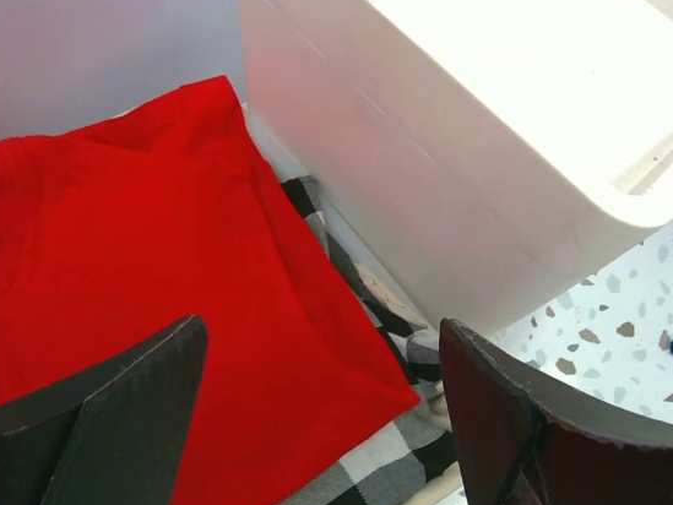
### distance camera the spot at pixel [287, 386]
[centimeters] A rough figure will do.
Around 26cm.

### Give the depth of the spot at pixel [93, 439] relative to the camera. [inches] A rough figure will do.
It's roughly 3in from the lens.

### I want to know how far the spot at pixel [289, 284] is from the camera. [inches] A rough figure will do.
12in, roughly.

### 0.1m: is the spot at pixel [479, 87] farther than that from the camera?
yes

